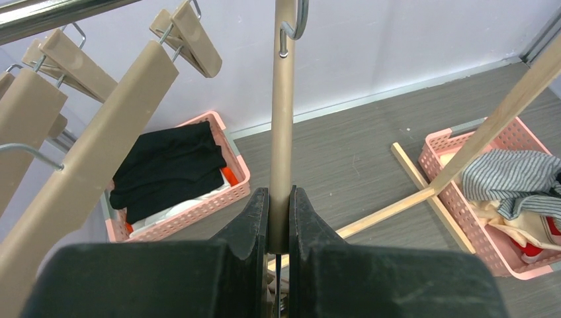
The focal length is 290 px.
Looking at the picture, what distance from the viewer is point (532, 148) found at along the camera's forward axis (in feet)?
1.915

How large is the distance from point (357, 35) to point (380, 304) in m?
0.650

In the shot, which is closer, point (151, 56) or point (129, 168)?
point (151, 56)

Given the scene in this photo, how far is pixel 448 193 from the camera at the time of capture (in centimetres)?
57.5

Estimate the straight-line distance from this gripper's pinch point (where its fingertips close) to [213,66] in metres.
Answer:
0.137

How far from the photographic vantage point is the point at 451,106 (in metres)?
0.731

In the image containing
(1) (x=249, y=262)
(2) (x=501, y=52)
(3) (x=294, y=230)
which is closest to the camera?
(1) (x=249, y=262)

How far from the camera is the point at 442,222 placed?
591 mm

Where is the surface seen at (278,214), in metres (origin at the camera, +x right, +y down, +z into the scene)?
(-0.001, 0.024, 0.126)

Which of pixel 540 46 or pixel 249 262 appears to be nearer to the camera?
pixel 249 262

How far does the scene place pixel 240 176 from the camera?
61.7 centimetres

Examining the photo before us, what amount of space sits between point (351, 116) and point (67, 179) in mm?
670

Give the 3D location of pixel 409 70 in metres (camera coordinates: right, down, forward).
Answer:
(0.336, -0.233, 0.736)

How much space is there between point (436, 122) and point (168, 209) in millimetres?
664

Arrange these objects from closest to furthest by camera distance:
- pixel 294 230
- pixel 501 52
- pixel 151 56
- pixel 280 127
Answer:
pixel 294 230
pixel 280 127
pixel 151 56
pixel 501 52

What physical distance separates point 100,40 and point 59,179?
41.9 centimetres

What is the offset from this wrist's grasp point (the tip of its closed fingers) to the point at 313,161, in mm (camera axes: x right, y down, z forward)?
(82, -16, 536)

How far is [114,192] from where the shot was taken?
0.607m

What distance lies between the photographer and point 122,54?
0.497 meters

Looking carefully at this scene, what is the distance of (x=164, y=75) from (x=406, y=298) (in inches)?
8.50

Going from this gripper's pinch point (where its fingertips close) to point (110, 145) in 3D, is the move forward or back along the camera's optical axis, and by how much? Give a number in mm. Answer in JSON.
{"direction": "forward", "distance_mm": 25}

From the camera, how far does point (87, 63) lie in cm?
19.2

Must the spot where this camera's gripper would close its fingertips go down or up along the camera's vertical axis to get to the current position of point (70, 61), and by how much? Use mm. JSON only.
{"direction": "up", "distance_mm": 81}

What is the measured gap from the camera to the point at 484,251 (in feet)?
1.692

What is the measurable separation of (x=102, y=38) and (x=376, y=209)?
605 millimetres

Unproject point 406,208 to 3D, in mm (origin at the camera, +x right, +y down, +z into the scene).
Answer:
(271, 102, 610)
